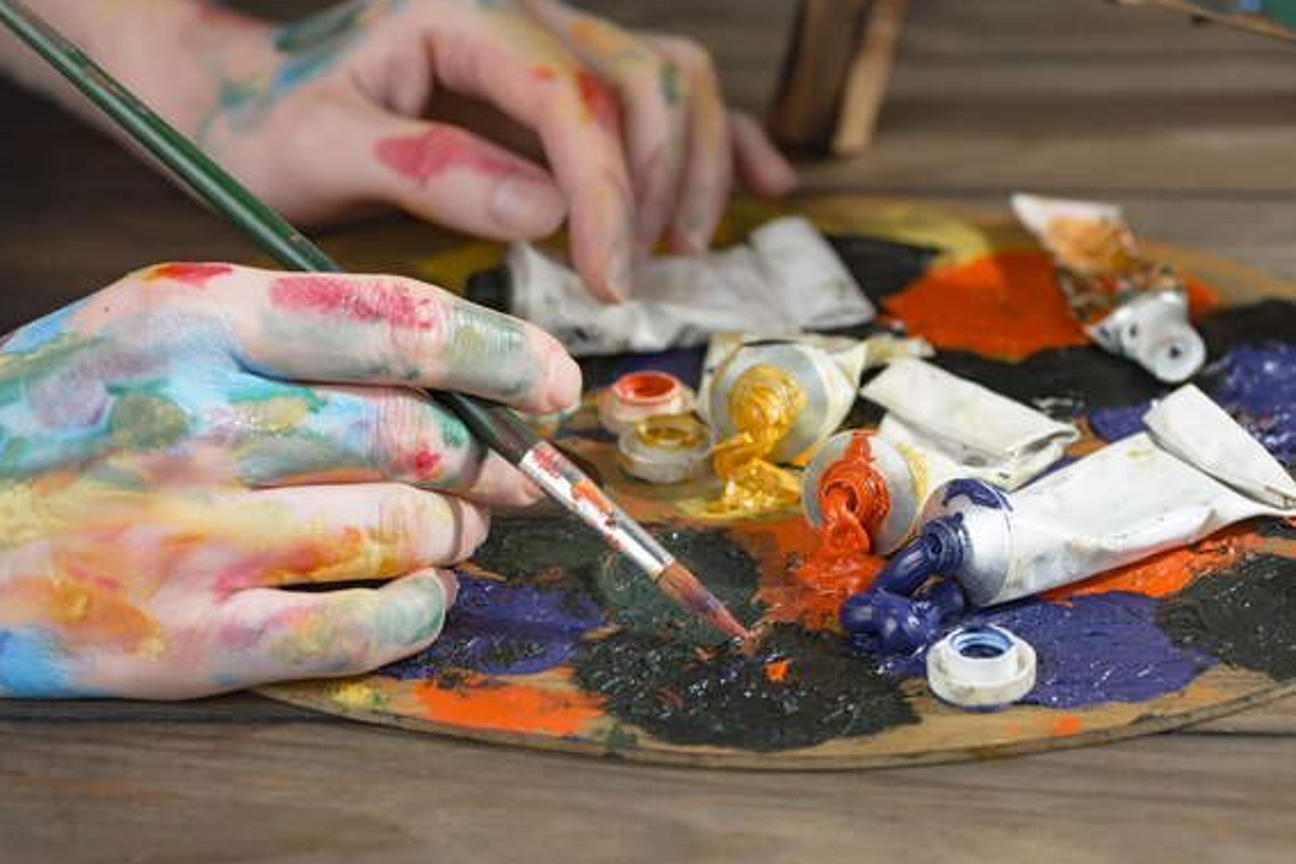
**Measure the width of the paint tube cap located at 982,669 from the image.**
21 mm

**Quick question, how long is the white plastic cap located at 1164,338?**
22 mm

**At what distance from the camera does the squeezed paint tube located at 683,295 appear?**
758 mm

